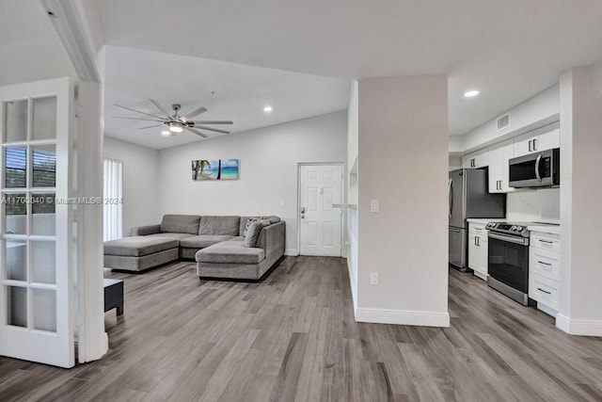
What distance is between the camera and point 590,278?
2.32 meters

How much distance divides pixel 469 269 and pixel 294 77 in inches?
163

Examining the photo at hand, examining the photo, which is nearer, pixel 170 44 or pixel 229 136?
pixel 170 44

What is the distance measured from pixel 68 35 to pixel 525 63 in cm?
344

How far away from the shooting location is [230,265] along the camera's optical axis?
380cm

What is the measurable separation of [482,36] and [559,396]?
242 centimetres

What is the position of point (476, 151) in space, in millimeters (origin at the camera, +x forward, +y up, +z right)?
(4582, 885, 3115)

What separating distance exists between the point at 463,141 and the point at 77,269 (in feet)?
18.4

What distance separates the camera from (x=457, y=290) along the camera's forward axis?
11.2ft

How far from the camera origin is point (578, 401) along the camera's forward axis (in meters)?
1.51

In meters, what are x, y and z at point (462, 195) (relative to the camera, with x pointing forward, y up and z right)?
(4.29, 0.09, 2.68)

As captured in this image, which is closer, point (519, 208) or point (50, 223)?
point (50, 223)

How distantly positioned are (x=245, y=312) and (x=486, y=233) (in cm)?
354

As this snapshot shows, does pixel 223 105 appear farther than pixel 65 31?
Yes

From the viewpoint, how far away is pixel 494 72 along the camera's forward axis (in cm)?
242

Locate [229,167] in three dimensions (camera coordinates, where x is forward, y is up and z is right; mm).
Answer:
(5973, 784, -1665)

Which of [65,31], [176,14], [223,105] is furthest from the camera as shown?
[223,105]

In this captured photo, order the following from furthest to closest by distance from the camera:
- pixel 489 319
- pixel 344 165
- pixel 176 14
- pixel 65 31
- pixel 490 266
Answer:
pixel 344 165 > pixel 490 266 > pixel 489 319 > pixel 176 14 > pixel 65 31

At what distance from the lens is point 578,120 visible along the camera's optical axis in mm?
2352

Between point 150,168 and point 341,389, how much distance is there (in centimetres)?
635

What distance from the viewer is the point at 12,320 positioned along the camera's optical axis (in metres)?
1.90

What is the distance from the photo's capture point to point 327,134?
5504 mm

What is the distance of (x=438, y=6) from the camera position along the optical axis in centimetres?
162
